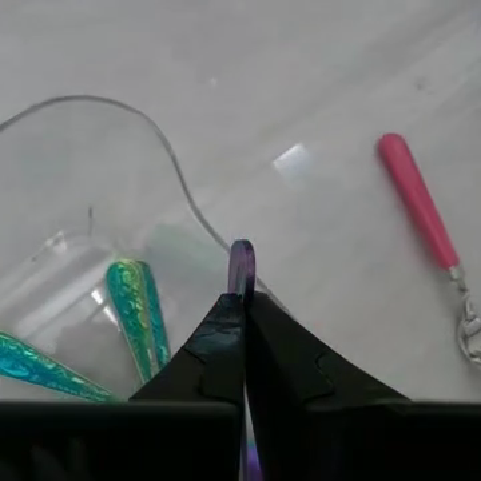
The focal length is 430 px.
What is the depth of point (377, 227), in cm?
27.8
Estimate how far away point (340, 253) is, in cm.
26.7
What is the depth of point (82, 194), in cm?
23.7
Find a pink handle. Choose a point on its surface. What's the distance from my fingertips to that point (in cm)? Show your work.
Where the fingertips would meet: at (236, 320), depth ~ 11.0 cm
Pink handle: at (393, 147), depth ~ 28.8 cm
Ahead = object depth - fingertip depth = 28.8 - 11.0 = 17.8 cm
Right of the fingertips ~ 12.2 cm
Down from the fingertips ~ -8.4 cm
Distance = sqrt(ahead**2 + right**2 + down**2) = sqrt(17.8**2 + 12.2**2 + (-8.4)**2) = 23.2 cm
